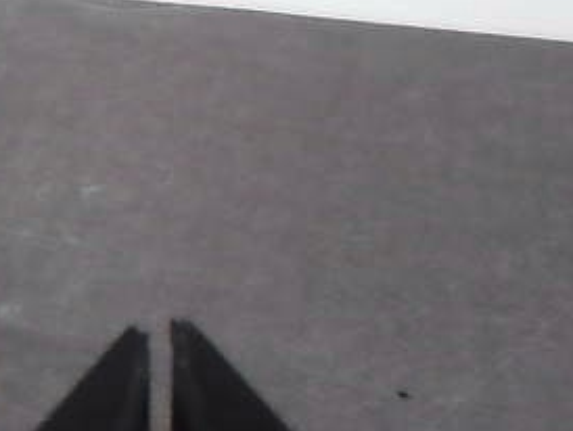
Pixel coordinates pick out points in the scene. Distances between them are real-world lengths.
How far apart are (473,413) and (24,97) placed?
31.4 cm

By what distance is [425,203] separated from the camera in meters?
0.53

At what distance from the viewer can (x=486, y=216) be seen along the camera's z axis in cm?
52.2

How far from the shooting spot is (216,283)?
18.65 inches

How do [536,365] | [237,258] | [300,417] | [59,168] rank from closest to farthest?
[300,417] < [536,365] < [237,258] < [59,168]

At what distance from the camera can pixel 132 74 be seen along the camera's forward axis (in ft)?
1.93

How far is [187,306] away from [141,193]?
82mm

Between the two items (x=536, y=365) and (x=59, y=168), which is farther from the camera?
(x=59, y=168)

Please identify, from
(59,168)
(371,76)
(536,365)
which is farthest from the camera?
(371,76)

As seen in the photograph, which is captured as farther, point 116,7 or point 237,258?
point 116,7

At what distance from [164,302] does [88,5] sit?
271 mm

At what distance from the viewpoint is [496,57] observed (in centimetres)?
62.6

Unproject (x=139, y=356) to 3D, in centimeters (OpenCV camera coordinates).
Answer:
(-1.8, 1.7, 11.4)

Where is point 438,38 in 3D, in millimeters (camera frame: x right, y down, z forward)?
(99, -117, 636)

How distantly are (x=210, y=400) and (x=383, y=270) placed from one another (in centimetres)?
39.1

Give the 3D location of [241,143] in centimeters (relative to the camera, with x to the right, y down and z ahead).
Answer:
(-2.6, -4.2, 54.9)

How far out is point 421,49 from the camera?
2.056 ft

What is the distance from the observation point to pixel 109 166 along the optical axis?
52.7 cm

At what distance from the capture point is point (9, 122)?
1.794 feet

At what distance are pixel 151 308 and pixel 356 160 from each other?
0.512 feet

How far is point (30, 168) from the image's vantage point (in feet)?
1.71

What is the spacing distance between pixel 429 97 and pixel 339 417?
0.24 m

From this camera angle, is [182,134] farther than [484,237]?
Yes
